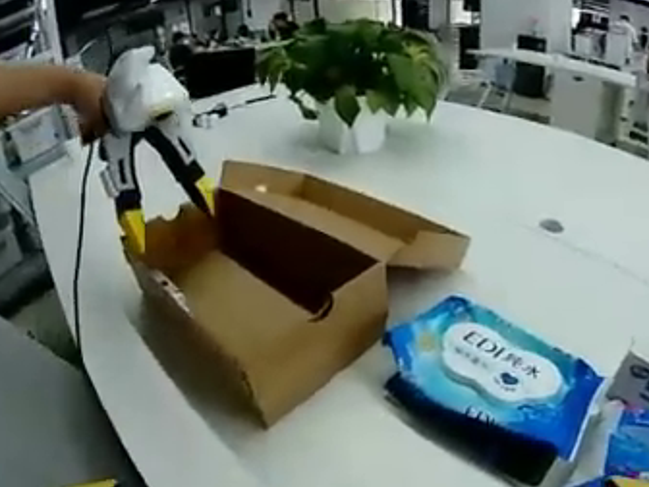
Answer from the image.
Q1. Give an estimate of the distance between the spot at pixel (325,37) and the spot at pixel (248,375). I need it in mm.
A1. about 619 mm

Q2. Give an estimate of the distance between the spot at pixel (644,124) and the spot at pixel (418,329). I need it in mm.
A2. about 2956 mm

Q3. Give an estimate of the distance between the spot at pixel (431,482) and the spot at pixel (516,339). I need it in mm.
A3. about 146 mm

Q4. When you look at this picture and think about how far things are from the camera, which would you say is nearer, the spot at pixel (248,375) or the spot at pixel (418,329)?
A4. the spot at pixel (248,375)

